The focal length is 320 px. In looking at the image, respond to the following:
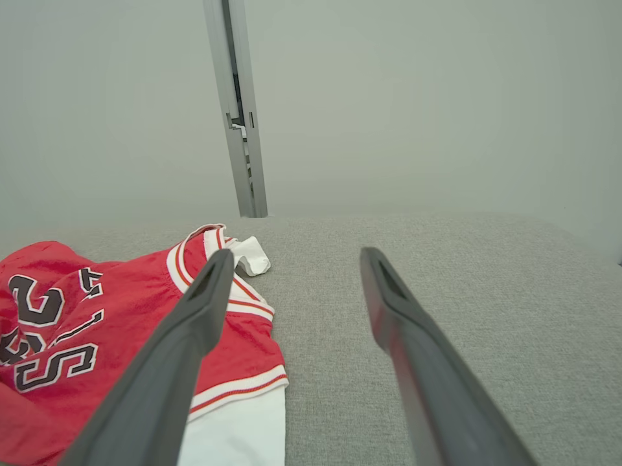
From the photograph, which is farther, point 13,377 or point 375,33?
point 375,33

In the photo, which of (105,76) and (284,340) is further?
(105,76)

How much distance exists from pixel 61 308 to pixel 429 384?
1.102 ft

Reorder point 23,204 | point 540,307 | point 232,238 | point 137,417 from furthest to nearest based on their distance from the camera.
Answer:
point 23,204, point 232,238, point 540,307, point 137,417

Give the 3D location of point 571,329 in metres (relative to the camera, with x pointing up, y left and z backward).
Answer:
(-0.084, -0.226, -0.289)

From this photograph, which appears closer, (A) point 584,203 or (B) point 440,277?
(B) point 440,277

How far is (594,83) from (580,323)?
64.2 centimetres

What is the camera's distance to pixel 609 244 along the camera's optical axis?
2.745 feet

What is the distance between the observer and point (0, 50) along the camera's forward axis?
2.191 ft

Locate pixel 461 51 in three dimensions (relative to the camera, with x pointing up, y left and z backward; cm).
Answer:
(36.6, -30.3, -65.7)

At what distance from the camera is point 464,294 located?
12.97 inches

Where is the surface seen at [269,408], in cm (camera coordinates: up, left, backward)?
(-12.2, 2.8, -22.0)

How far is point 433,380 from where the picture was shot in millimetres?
68

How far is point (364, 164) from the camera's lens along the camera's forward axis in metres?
0.768

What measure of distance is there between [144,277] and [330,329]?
7.12 inches

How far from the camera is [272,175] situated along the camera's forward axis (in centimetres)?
79.0

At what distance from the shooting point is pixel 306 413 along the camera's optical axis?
0.223 m

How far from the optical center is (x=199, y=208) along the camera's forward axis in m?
0.838

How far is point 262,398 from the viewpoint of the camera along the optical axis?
0.740ft

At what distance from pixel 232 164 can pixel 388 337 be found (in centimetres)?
75.7

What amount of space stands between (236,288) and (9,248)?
0.444 metres

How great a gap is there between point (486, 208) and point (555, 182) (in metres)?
0.156

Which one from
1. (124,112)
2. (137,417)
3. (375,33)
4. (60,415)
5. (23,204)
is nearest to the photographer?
(137,417)
